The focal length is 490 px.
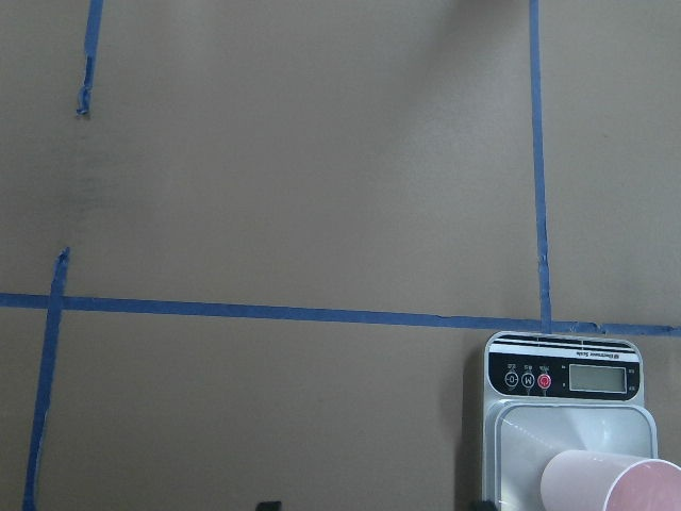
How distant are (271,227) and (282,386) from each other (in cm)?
12.7

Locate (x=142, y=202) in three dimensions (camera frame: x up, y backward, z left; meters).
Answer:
(0.044, -0.387, 0.156)

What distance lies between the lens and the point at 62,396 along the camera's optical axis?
1.167 ft

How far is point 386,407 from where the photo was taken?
0.398m

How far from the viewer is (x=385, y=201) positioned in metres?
0.425

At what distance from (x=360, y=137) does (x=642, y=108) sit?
0.293 meters

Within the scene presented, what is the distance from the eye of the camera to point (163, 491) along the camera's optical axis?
358mm

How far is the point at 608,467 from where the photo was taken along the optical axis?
12.59 inches

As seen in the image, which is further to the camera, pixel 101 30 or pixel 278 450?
pixel 101 30

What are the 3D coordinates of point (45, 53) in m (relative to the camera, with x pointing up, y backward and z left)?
(0.163, -0.391, 0.235)

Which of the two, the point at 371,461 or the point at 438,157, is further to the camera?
the point at 438,157

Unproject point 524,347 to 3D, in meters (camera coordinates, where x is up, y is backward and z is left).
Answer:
(-0.073, -0.407, -0.151)

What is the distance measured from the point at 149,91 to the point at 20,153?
10.8 cm

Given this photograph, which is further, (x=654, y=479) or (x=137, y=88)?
(x=137, y=88)

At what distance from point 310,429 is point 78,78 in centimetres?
33.3

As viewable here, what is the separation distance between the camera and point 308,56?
1.420 feet

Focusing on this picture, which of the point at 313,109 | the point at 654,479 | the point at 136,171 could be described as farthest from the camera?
the point at 313,109

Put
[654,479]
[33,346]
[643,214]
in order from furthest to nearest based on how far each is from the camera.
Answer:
[643,214] → [33,346] → [654,479]

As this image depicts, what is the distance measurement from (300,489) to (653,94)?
19.71 inches

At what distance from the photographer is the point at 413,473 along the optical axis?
39.4 centimetres

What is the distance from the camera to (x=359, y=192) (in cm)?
42.2

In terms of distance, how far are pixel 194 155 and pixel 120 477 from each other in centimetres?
24.8

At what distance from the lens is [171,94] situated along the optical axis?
1.329ft
